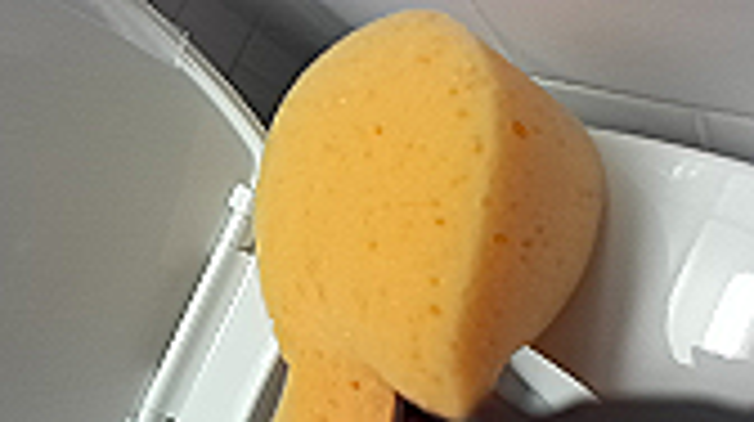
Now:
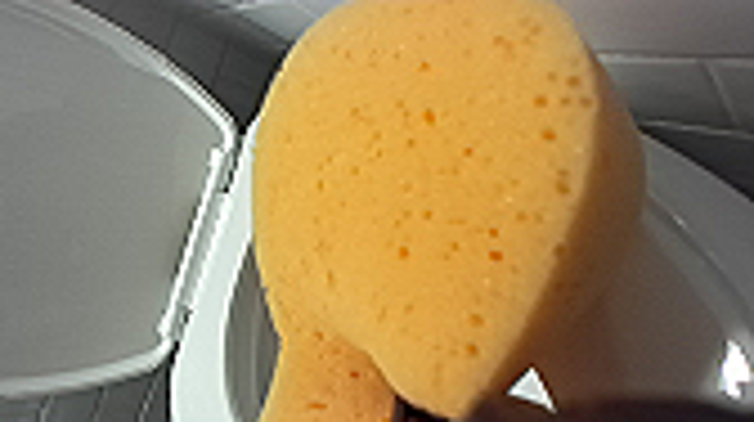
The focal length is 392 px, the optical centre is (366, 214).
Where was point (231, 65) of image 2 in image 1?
[256, 53]
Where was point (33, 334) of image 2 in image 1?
out of view
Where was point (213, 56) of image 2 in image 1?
[235, 39]
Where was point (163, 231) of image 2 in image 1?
[149, 297]
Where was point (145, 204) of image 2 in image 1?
[126, 255]
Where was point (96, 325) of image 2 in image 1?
out of view
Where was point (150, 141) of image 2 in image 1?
[144, 162]
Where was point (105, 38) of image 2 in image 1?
out of view
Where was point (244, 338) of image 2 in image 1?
out of view
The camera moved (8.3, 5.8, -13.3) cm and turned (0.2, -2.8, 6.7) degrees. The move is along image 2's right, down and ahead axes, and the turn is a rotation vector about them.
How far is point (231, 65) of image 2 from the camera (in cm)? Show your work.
Same point in image 1: (256, 53)
Lens distortion: small
With the camera's turn undone = (256, 53) rotated by (-0.2, 2.8, -6.7) degrees = (259, 69)
Disparity in x = 259 − 231 = 28 px
Pixels from centre = 259 − 366 = -107 px
Depth = (focal length × move right − pixels from centre × move ahead) ÷ disparity = (392 × 8.3 − (-107) × (-13.3)) ÷ 28 = (3253.6 − 1423.1) ÷ 28 = 1830.5 ÷ 28 = 65.4 cm
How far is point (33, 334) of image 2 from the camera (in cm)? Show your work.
Same point in image 1: out of view, so can't triangulate
Estimated depth ≈ 37.5 cm
